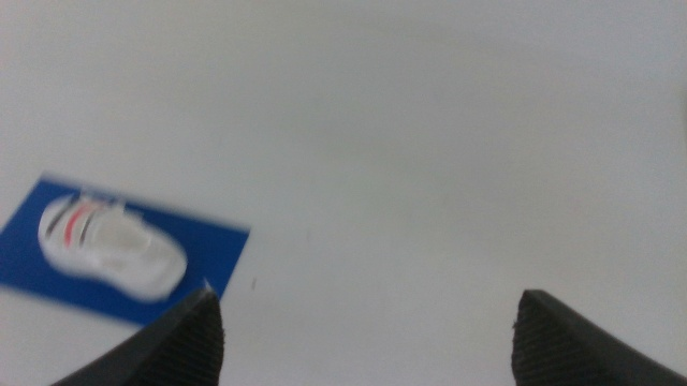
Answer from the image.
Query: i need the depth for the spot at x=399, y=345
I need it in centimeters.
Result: 37.5
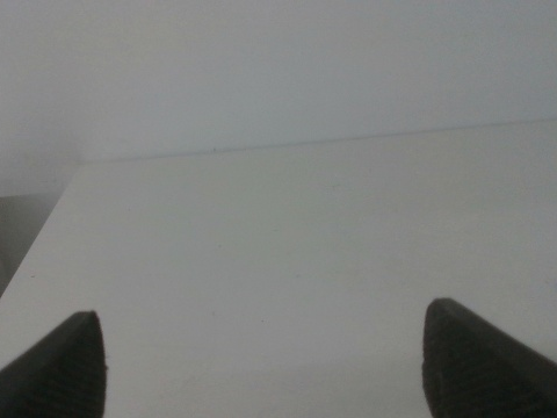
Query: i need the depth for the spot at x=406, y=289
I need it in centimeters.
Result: 39.1
